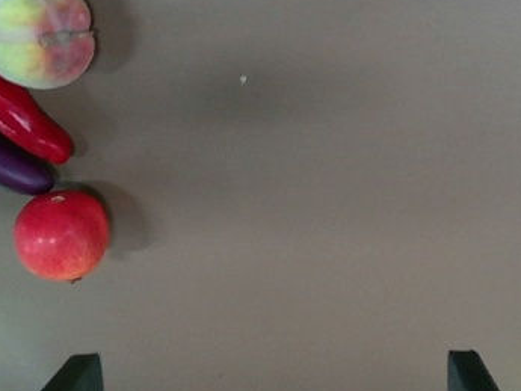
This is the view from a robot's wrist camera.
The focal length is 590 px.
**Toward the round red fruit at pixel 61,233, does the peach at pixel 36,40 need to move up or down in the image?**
Down

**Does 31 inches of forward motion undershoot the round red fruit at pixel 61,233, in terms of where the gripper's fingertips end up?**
Nope

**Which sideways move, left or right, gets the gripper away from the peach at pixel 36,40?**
Right

